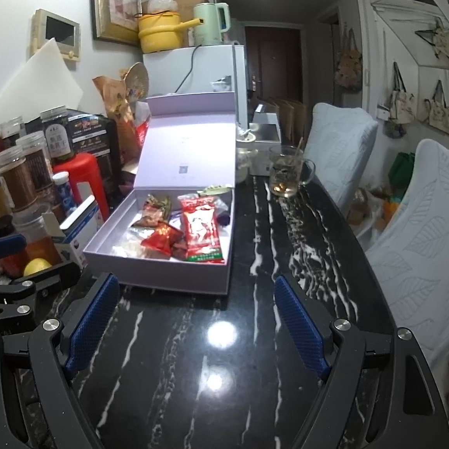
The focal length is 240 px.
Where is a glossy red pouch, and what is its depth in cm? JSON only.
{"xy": [198, 211], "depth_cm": 41.8}
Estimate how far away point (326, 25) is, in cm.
213.3
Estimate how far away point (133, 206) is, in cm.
51.2
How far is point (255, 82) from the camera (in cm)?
345.4
